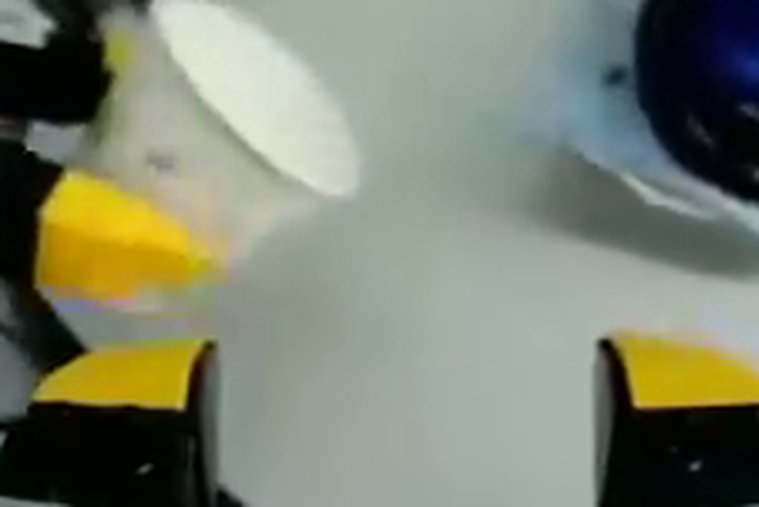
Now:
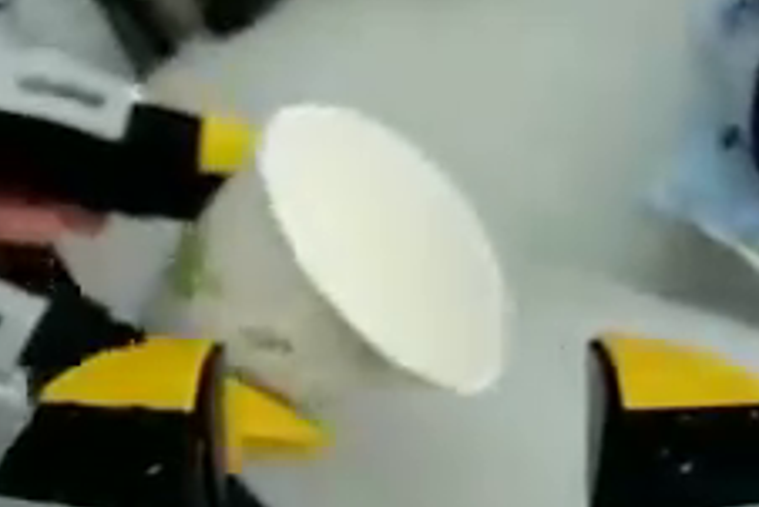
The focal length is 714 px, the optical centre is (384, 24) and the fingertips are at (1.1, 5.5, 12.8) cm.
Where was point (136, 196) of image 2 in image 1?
[53, 106]
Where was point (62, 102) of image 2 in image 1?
out of view
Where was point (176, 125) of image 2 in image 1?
[88, 46]
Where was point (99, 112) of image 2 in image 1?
[26, 30]
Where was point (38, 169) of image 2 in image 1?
out of view
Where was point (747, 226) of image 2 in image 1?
[629, 155]
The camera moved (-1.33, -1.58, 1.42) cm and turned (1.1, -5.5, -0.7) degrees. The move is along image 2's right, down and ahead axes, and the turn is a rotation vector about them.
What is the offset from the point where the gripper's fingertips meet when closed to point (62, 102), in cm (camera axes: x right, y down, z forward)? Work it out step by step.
Match in image 1: out of view, so can't triangulate
Depth by eye ≈ 17.5 cm
Right of the camera ≈ -8.6 cm
Down from the camera ≈ 2.1 cm
From the fingertips = (right, down, depth) - fingertips = (-8.6, 2.1, 17.5) - (1.1, 5.5, 12.8) = (-9.7, -3.4, 4.7) cm
Between the fingers? no
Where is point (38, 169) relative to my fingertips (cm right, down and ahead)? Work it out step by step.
Match in image 1: out of view, so can't triangulate
Depth by eye ≈ 17.4 cm
Right of the camera ≈ -9.3 cm
Down from the camera ≈ 3.9 cm
From the fingertips = (right, down, depth) - fingertips = (-9.3, 3.9, 17.4) - (1.1, 5.5, 12.8) = (-10.4, -1.6, 4.6) cm
Between the fingers? no
